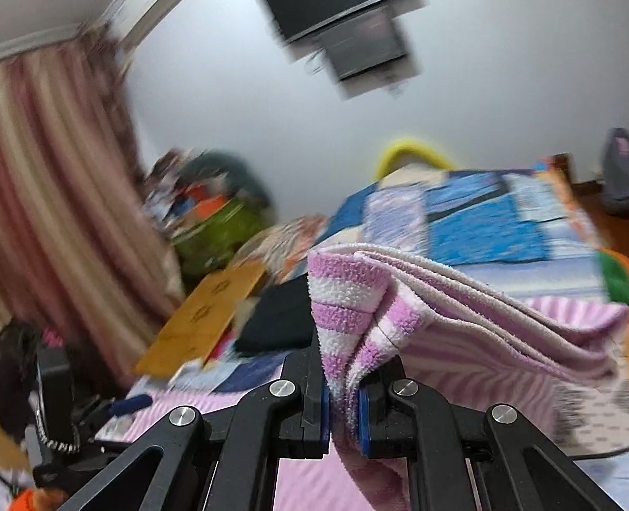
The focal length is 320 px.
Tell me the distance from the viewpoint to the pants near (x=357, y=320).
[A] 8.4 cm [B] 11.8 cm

[A] 8.4 cm

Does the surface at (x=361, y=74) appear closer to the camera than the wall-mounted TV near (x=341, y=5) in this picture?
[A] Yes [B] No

[B] No

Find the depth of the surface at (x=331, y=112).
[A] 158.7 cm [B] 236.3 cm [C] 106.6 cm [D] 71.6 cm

[A] 158.7 cm

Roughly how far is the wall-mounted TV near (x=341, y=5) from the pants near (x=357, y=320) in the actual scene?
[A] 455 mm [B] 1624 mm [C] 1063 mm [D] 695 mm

[B] 1624 mm

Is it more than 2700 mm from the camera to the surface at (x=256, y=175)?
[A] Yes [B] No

[B] No

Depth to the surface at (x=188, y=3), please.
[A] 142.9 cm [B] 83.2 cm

[A] 142.9 cm

